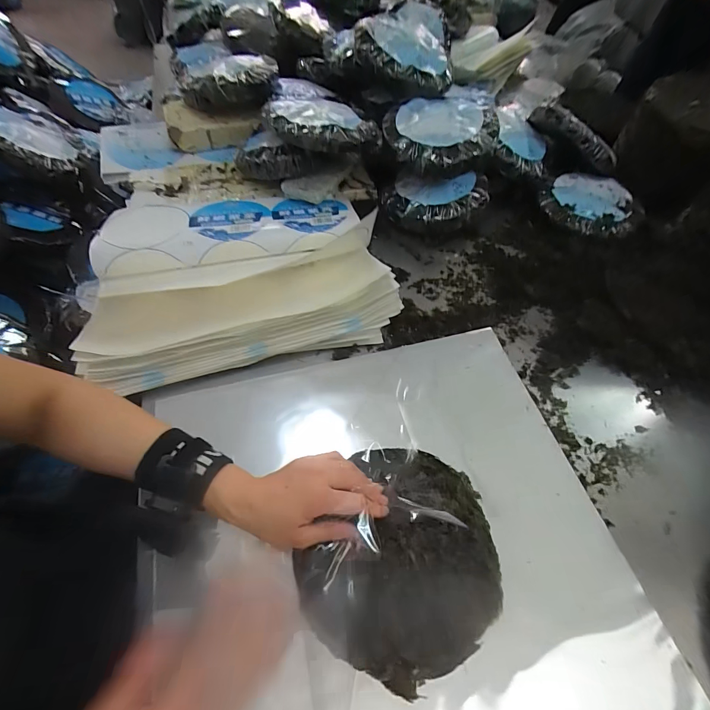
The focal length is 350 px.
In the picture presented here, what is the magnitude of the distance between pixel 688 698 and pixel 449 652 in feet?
0.829

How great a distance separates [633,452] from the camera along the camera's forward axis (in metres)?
0.472

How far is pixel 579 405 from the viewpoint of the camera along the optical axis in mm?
505

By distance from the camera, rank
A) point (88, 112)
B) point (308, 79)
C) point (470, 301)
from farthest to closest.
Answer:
point (88, 112)
point (308, 79)
point (470, 301)

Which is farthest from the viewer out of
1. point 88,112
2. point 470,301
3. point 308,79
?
point 88,112

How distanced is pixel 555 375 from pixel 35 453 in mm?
679

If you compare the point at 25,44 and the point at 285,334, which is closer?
the point at 285,334

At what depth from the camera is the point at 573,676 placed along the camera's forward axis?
344mm

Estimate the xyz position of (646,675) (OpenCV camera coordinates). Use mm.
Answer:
(286, 314, 345)

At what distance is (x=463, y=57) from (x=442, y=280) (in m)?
0.868

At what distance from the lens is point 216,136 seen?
692 millimetres

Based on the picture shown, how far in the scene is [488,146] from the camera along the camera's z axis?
24.12 inches

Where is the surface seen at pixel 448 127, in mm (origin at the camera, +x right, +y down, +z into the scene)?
(159, -387, 597)

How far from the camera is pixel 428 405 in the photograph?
0.486m

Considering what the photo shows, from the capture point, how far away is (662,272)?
60.7 centimetres

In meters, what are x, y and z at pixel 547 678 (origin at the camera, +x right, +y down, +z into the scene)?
(0.188, 0.316, 0.343)

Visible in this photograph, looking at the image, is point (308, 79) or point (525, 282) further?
point (308, 79)

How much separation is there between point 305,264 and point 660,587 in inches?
24.01

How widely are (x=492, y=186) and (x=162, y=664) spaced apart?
815 mm

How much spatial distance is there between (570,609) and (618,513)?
0.134m

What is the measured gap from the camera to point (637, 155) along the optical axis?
69.5 cm

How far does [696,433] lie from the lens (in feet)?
1.585
